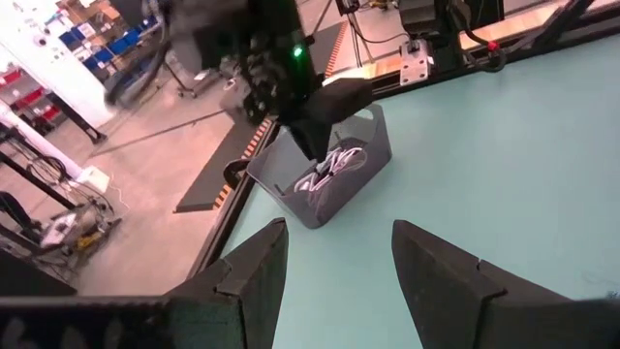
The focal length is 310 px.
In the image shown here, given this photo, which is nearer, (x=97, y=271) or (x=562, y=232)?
(x=562, y=232)

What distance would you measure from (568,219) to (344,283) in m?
0.233

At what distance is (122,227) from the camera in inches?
102.30

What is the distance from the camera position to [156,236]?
225.4 centimetres

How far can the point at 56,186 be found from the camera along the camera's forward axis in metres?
2.986

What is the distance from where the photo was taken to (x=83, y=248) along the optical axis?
8.593 feet

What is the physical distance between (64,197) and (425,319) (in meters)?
3.733

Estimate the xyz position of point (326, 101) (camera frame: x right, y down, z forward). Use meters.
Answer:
(0.013, -0.069, 0.286)

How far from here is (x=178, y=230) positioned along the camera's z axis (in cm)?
217.2

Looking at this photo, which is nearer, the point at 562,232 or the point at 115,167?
the point at 562,232

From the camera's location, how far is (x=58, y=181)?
299.2 cm

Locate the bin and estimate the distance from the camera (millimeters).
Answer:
(361, 159), 443 millimeters

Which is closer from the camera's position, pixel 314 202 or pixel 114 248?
pixel 314 202

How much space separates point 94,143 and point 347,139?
5468 mm

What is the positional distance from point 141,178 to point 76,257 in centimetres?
89.1

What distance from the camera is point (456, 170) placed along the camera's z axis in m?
0.403

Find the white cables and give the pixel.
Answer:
(328, 174)

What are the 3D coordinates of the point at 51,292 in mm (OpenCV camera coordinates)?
(-1599, 705, 1900)

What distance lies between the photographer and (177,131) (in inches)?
144.12
